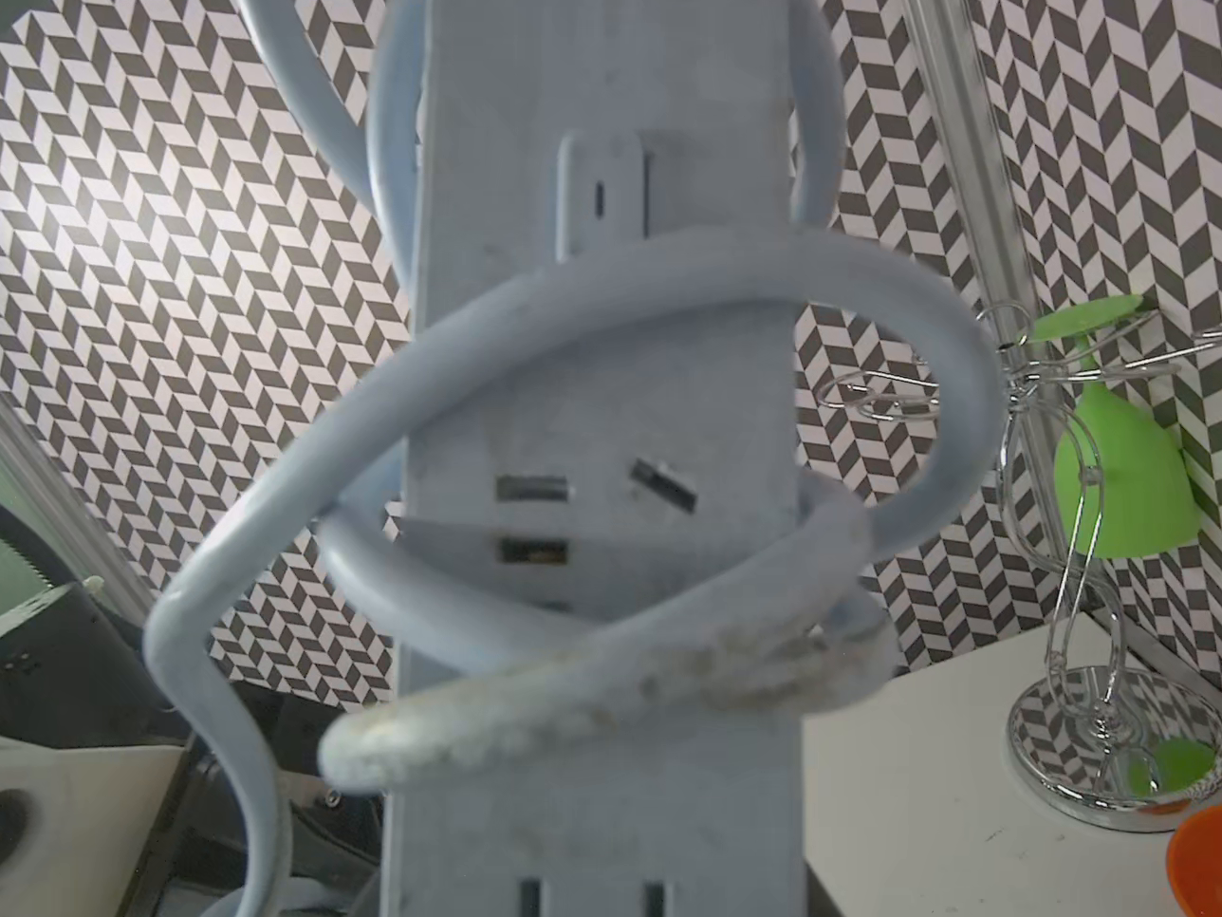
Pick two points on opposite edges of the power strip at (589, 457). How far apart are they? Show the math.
True size ≈ 8.8 cm
Opposite edges: (305, 433), (973, 490)
Size in the image = √((973 − 305)² + (490 − 433)²) = 670 px
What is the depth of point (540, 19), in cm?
7.8
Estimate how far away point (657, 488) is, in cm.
7.3
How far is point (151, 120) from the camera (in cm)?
60.2
